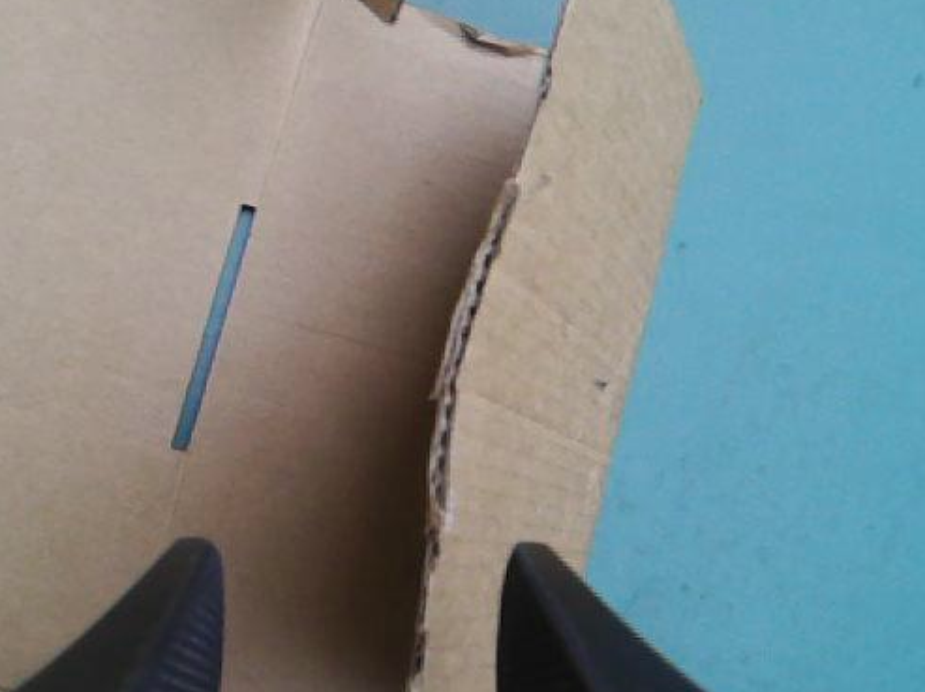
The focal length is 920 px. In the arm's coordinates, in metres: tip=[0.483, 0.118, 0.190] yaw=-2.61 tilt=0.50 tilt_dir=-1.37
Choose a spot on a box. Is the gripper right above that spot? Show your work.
Box: pixel (132, 267)
Where the gripper would land: (285, 542)
Gap right in the image ≈ -0.037 m
Gap up in the image ≈ 0.063 m
Image right, in the arm's axes = (cos(yaw), sin(yaw)) = (cos(-2.61), sin(-2.61)) = (-0.862, -0.507)
Image up, in the arm's axes = (-sin(yaw), cos(yaw)) = (0.507, -0.862)
Move = gap right × image right + gap up × image up = -0.037 × (-0.862, -0.507) + 0.063 × (0.507, -0.862) = (0.064, -0.036) m
New position = tip + move = (0.483, 0.118) + (0.064, -0.036) = (0.547, 0.082) m
Distance to move = √(0.064² + (-0.036)²) = 0.073 m
Lined up (within 0.02 m)? 0.073 ≥ 0.02, so no
